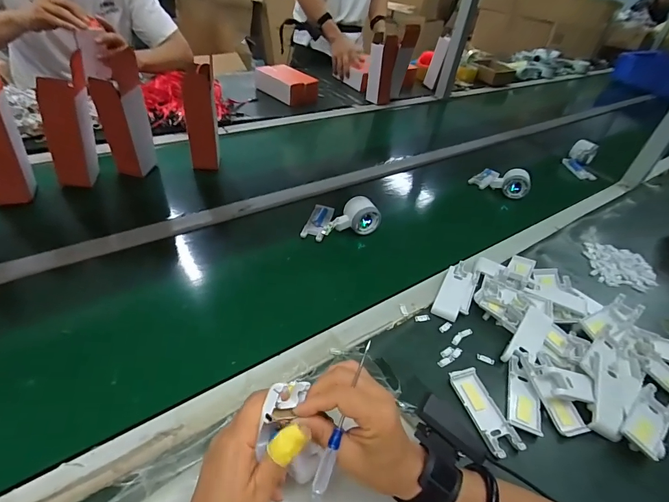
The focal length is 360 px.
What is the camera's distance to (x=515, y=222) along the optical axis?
796 mm

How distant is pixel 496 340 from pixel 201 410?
0.41 metres

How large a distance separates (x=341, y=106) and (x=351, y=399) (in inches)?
42.50

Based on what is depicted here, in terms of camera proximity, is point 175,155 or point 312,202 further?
point 175,155

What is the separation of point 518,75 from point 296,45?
1016 millimetres

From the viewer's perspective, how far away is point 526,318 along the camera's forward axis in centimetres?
53.2

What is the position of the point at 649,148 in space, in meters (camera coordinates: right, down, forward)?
(0.781, -0.253, 0.900)

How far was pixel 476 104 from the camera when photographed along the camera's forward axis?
5.105ft

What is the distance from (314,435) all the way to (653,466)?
0.41 metres

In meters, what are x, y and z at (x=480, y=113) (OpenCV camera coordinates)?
(0.640, -0.600, 1.590)

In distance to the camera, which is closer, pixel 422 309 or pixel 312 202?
pixel 422 309

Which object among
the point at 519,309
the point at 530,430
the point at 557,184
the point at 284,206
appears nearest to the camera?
the point at 530,430

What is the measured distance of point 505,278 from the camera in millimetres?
599

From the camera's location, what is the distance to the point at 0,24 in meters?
0.87

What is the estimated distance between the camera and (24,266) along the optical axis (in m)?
0.54

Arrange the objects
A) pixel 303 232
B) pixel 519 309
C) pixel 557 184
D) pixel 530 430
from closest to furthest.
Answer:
pixel 530 430
pixel 519 309
pixel 303 232
pixel 557 184

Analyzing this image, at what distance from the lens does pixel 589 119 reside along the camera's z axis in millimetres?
1323

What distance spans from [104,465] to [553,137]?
53.17 inches

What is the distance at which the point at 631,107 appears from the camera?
165.8cm

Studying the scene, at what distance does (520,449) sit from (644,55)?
2.15 m

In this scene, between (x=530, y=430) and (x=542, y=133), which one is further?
(x=542, y=133)

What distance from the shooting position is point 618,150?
1.03 m

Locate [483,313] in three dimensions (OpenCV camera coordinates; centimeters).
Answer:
(23.8, 9.9, 57.8)
